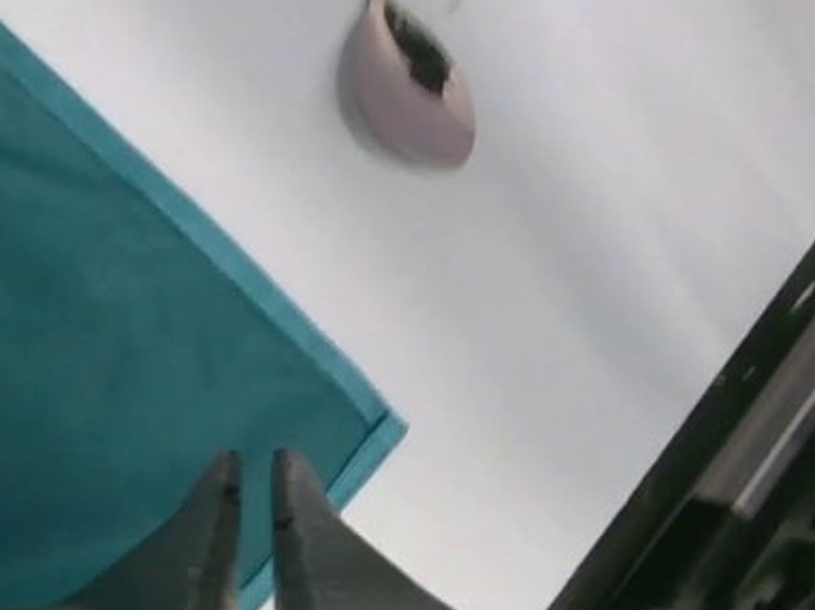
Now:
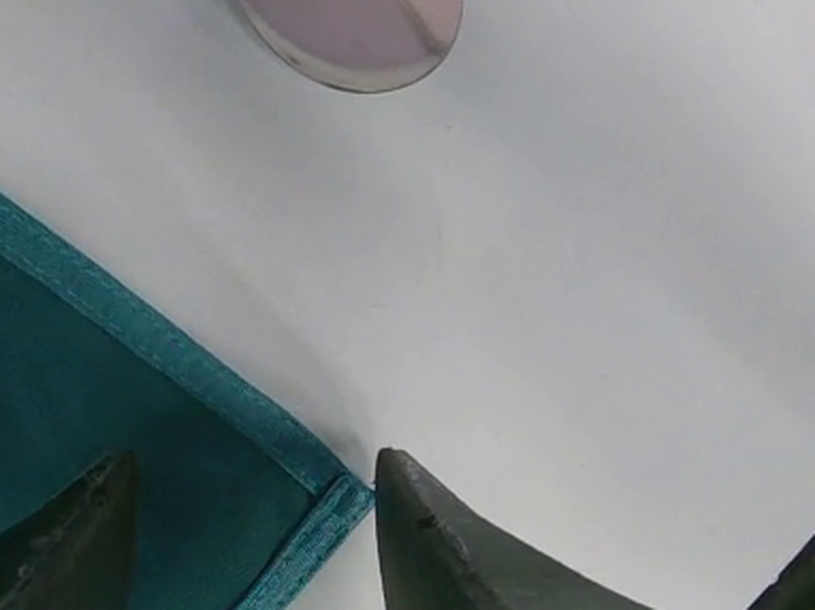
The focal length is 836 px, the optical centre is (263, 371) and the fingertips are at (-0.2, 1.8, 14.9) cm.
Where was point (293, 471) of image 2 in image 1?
[361, 408]
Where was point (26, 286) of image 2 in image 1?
[217, 280]
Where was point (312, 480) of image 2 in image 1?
[370, 415]
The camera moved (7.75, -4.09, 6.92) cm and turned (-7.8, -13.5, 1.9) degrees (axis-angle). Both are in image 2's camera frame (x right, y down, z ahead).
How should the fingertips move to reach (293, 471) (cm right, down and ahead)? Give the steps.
Same point in image 1: (361, 408)
Lens distortion: small
With the camera's turn undone = (361, 408) rotated by (7.8, 13.5, -1.9) degrees = (571, 285)
Parallax in x = 571 − 293 = 278 px
Pixels from centre = 571 − 263 = 308 px
Depth = (focal length × move right − pixels from centre × move ahead) ÷ parallax = (836 × 7.75 − 308 × 6.92) ÷ 278 = (6479 − 2131.36) ÷ 278 = 4347.64 ÷ 278 = 15.6 cm
Right of the camera = (x − centre x) × depth ÷ focal length = (293 − 263) × 15.6 ÷ 836 = 0.6 cm
Down from the camera = (y − centre y) × depth ÷ focal length = (471 − 371) × 15.6 ÷ 836 = 1.9 cm
Offset = (right, down, depth) − fingertips = (0.6, 1.9, 15.6) − (-0.2, 1.8, 14.9) = (0.8, 0.1, 0.7) cm
Between the fingers? yes
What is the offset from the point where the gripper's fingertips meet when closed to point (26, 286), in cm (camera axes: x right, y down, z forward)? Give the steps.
Same point in image 1: (217, 280)
Lens distortion: small
With the camera's turn undone = (217, 280) rotated by (7.8, 13.5, -1.9) degrees = (412, 158)
Parallax in x = 412 − 26 = 386 px
Pixels from centre = 412 − 263 = 149 px
Depth = (focal length × move right − pixels from centre × move ahead) ÷ parallax = (836 × 7.75 − 149 × 6.92) ÷ 386 = (6479 − 1031.08) ÷ 386 = 5447.92 ÷ 386 = 14.1 cm
Right of the camera = (x − centre x) × depth ÷ focal length = (26 − 263) × 14.1 ÷ 836 = -4.0 cm
Down from the camera = (y − centre y) × depth ÷ focal length = (286 − 371) × 14.1 ÷ 836 = -1.4 cm
Offset = (right, down, depth) − fingertips = (-4.0, -1.4, 14.1) − (-0.2, 1.8, 14.9) = (-3.8, -3.2, -0.8) cm
Between the fingers? no
